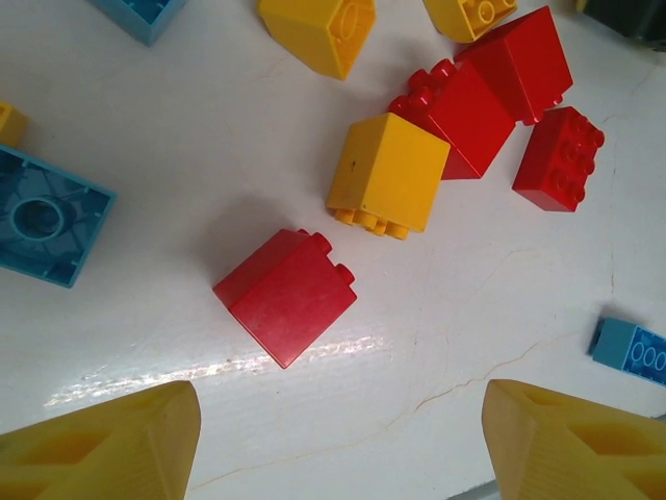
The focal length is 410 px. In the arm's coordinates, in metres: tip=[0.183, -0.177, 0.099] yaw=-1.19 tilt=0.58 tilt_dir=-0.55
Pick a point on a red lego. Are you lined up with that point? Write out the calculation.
Red lego: pixel (286, 297)
Where the gripper would land: (267, 335)
Gap right in the picture ≈ 0.008 m
Gap up in the picture ≈ 0.013 m
Picture right, in the arm's axes = (cos(yaw), sin(yaw)) = (cos(-1.19), sin(-1.19)) = (0.372, -0.928)
Picture up, in the arm's axes = (-sin(yaw), cos(yaw)) = (0.928, 0.372)
Move = gap right × picture right + gap up × picture up = 0.008 × (0.372, -0.928) + 0.013 × (0.928, 0.372) = (0.015, -0.003) m
New position = tip + move = (0.183, -0.177) + (0.015, -0.003) = (0.198, -0.180) m
Length of the move = √(0.015² + (-0.003)²) = 0.015 m
Lined up (within 0.02 m)? 0.015 < 0.02, so yes
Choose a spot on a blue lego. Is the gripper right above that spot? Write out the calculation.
Blue lego: pixel (42, 214)
Where the gripper would land: (267, 335)
Gap right in the picture ≈ -0.063 m
Gap up in the picture ≈ 0.044 m
Picture right, in the arm's axes = (cos(yaw), sin(yaw)) = (cos(-1.19), sin(-1.19)) = (0.372, -0.928)
Picture up, in the arm's axes = (-sin(yaw), cos(yaw)) = (0.928, 0.372)
Move = gap right × picture right + gap up × picture up = -0.063 × (0.372, -0.928) + 0.044 × (0.928, 0.372) = (0.017, 0.075) m
New position = tip + move = (0.183, -0.177) + (0.017, 0.075) = (0.200, -0.102) m
Length of the move = √(0.017² + 0.075²) = 0.077 m
Lined up (within 0.02 m)? 0.077 ≥ 0.02, so no
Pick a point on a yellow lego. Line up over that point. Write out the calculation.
Yellow lego: pixel (387, 173)
Where the gripper would land: (267, 335)
Gap right in the picture ≈ 0.049 m
Gap up in the picture ≈ 0.056 m
Picture right, in the arm's axes = (cos(yaw), sin(yaw)) = (cos(-1.19), sin(-1.19)) = (0.372, -0.928)
Picture up, in the arm's axes = (-sin(yaw), cos(yaw)) = (0.928, 0.372)
Move = gap right × picture right + gap up × picture up = 0.049 × (0.372, -0.928) + 0.056 × (0.928, 0.372) = (0.070, -0.025) m
New position = tip + move = (0.183, -0.177) + (0.070, -0.025) = (0.253, -0.202) m
Length of the move = √(0.070² + (-0.025)²) = 0.074 m
Lined up before the move (within 0.02 m)? 0.074 ≥ 0.02, so no
